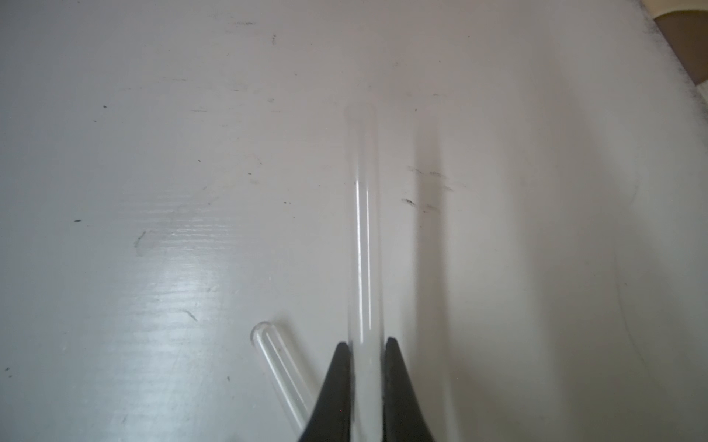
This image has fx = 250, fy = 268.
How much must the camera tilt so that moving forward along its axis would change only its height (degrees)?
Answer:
20
